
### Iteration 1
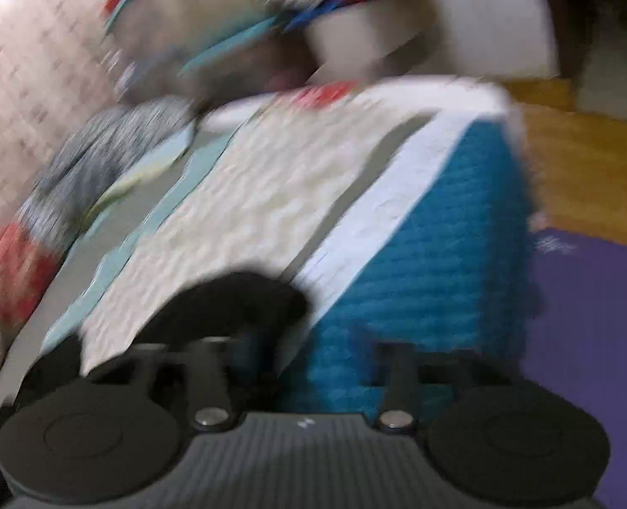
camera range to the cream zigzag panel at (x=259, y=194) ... 13.0 inches

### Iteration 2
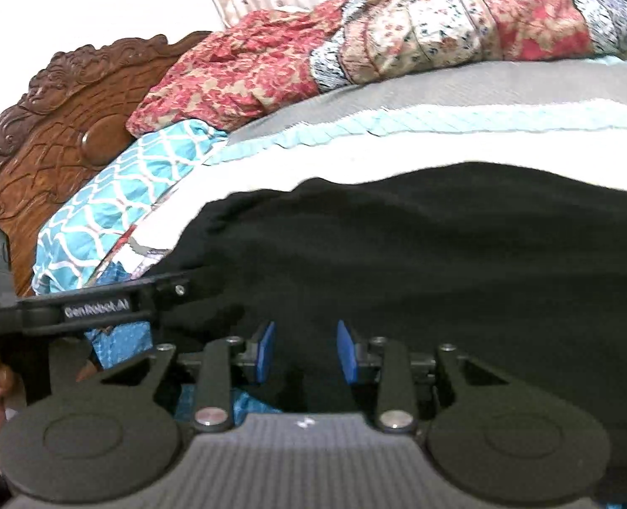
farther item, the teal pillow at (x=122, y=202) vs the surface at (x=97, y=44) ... The surface at (x=97, y=44)
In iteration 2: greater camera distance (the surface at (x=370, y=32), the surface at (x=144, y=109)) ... The surface at (x=144, y=109)
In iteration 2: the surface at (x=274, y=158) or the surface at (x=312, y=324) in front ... The surface at (x=312, y=324)

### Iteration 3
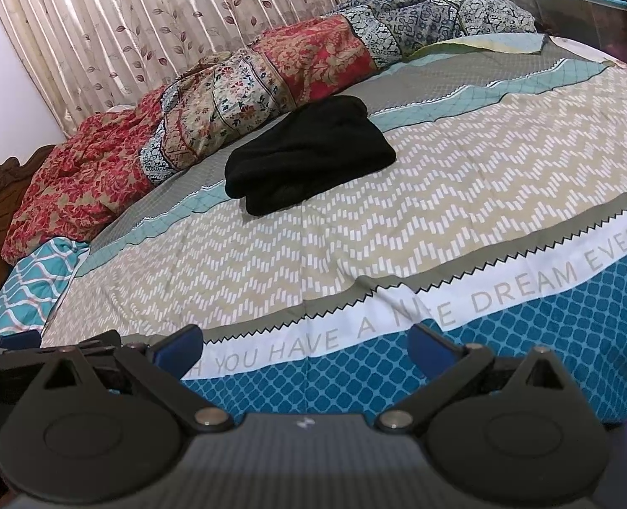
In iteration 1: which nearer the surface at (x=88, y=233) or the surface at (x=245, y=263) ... The surface at (x=245, y=263)
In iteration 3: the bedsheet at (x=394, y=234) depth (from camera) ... 11.4 inches
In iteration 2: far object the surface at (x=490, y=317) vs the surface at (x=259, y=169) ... The surface at (x=259, y=169)
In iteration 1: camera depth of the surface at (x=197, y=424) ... 2.1 inches
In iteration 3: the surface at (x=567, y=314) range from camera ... 6.3 inches
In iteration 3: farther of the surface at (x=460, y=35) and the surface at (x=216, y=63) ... The surface at (x=216, y=63)
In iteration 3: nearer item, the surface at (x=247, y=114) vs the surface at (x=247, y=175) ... The surface at (x=247, y=175)
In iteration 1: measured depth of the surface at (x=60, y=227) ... 21.9 inches
